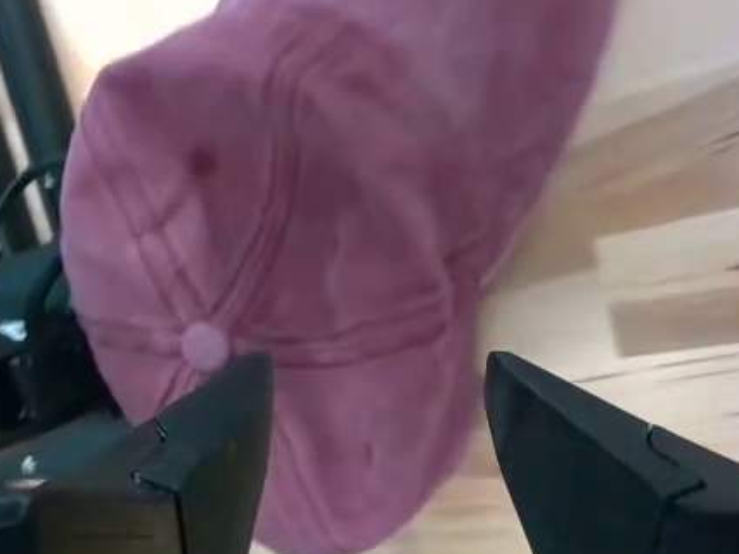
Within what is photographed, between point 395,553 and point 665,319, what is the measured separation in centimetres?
16.6

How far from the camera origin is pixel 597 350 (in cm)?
22.4

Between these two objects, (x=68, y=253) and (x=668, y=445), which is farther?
(x=68, y=253)

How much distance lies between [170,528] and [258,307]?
0.146 meters

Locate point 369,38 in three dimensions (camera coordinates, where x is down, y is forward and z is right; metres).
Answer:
(-0.075, 0.178, 0.000)

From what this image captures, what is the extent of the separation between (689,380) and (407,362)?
110 mm

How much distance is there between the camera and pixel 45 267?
0.263 meters

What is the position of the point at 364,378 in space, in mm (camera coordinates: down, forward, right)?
(34, 189, -2)

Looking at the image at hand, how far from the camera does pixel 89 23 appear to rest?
0.917 feet

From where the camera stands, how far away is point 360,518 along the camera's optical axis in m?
0.195

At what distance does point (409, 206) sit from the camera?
17.9cm

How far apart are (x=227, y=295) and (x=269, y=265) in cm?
2.0

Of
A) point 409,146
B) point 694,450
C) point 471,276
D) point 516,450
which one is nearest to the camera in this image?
point 694,450

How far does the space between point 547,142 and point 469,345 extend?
8.0cm

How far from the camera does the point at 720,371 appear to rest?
21.1cm

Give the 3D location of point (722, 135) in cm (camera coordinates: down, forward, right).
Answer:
(-4.7, 19.6, 11.7)

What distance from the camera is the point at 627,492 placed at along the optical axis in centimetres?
6.3

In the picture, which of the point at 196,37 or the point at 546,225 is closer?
the point at 196,37

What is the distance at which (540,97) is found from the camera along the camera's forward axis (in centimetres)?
20.1

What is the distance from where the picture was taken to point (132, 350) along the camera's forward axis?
0.209 meters

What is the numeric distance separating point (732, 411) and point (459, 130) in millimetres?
142

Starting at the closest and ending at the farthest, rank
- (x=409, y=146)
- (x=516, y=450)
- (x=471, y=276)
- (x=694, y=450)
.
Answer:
(x=694, y=450), (x=516, y=450), (x=409, y=146), (x=471, y=276)

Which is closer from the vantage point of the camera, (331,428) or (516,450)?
(516,450)
